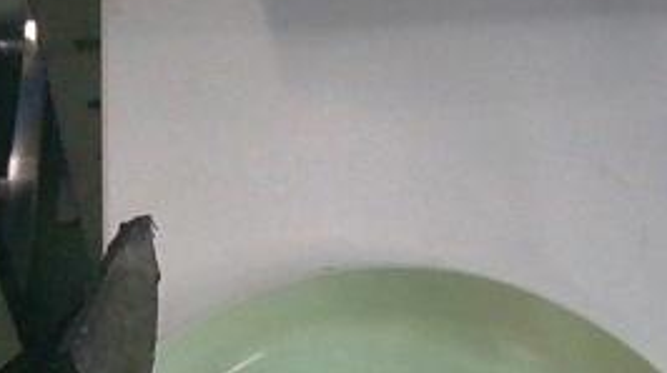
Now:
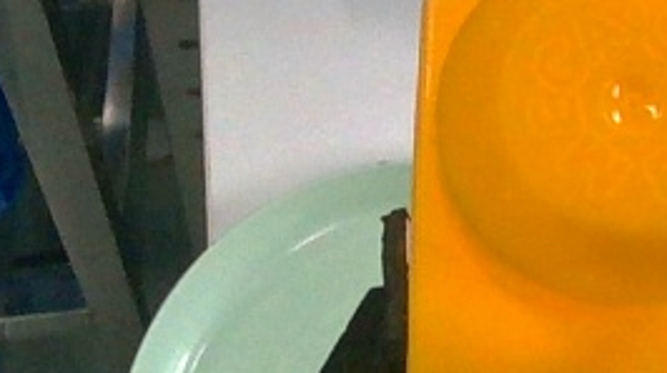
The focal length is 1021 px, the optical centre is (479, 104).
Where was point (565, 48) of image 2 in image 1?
moved
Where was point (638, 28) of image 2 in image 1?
moved
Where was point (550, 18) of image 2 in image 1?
moved
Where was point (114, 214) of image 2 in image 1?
[14, 293]
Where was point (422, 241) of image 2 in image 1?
moved
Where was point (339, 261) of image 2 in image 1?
out of view
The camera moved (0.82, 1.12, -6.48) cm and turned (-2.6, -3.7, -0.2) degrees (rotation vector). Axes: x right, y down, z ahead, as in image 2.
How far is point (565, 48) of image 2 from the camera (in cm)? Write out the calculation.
Same point in image 1: it moved, so can't triangulate
Depth ≈ 7.0 cm
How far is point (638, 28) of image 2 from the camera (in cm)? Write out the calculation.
Same point in image 1: it moved, so can't triangulate
Depth ≈ 7.1 cm
